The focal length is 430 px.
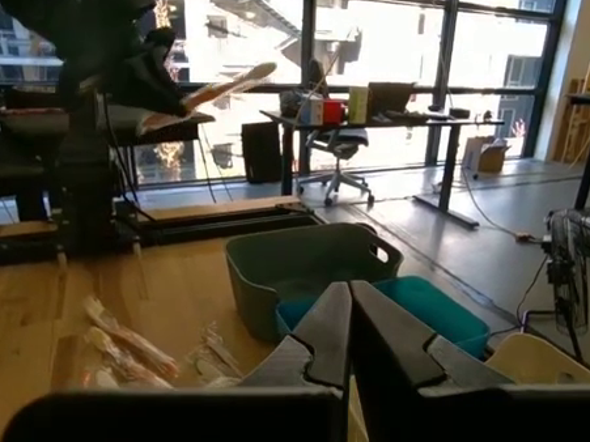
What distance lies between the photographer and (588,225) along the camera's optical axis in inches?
106.36

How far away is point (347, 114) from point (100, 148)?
1.987 metres

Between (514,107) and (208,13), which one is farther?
(514,107)

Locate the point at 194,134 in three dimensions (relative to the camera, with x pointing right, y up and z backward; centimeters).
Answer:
(-26.7, 23.3, -115.3)

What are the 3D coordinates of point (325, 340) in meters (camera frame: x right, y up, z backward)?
(0.005, -0.020, -0.071)

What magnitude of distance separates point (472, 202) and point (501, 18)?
2063 mm

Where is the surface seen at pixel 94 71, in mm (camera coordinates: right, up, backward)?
(-201, 151, -437)

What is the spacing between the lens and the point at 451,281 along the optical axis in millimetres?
2295

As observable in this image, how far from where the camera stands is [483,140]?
14.261ft

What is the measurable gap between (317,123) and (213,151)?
4.863 ft

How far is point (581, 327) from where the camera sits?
1.638m

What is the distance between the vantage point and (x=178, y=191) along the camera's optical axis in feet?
11.711

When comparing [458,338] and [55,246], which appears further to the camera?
[55,246]

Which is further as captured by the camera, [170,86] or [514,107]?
[514,107]

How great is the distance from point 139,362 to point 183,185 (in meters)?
3.336

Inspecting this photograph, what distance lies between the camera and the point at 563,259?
5.647 feet

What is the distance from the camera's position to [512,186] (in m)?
3.989

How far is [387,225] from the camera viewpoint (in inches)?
120.55

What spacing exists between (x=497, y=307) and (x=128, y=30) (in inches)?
82.48

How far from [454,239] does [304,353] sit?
117.68 inches

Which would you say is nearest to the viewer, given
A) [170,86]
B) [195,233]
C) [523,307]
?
[170,86]

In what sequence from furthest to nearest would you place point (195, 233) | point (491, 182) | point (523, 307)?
point (491, 182) > point (523, 307) > point (195, 233)

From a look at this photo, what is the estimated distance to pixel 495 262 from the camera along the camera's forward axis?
8.297 ft
